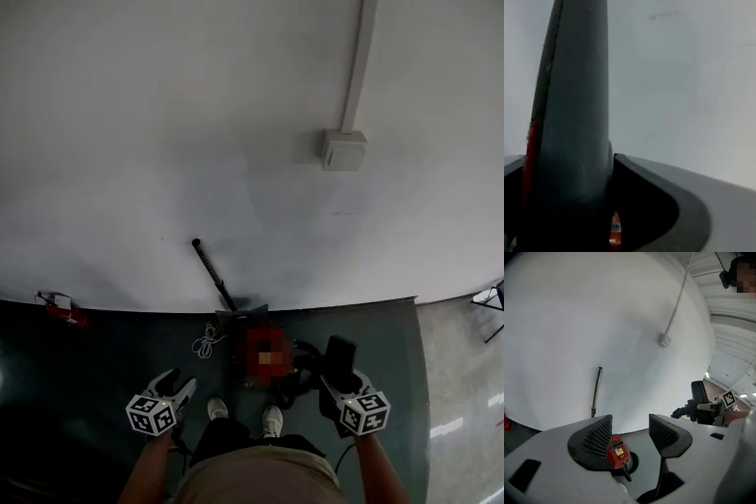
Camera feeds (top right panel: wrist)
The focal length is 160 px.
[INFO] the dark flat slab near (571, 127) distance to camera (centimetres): 9.0
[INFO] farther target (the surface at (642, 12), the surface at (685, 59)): surface at (685, 59)
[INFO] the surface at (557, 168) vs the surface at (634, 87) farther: surface at (634, 87)
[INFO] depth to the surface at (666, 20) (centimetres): 41.1
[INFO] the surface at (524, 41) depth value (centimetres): 46.9
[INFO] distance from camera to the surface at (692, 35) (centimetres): 43.3
